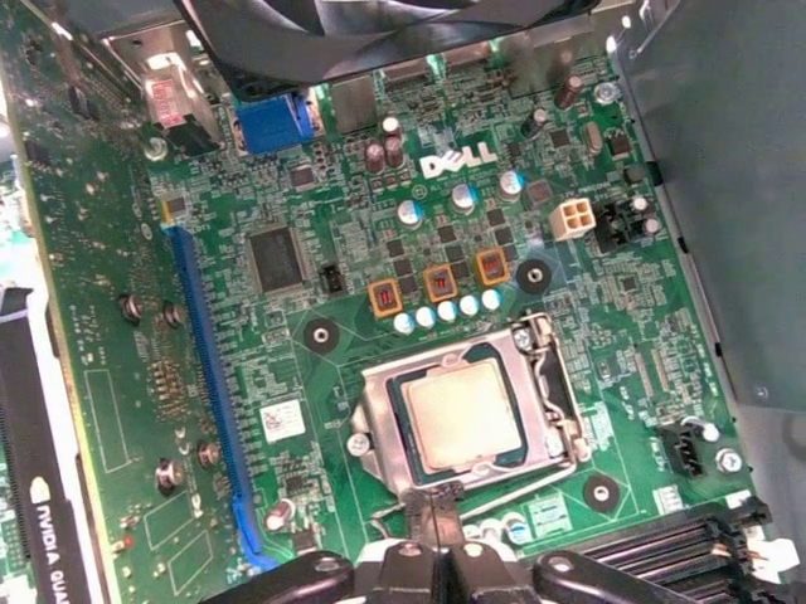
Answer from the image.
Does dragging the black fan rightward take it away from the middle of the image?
no
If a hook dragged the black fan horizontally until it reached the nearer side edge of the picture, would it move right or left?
left
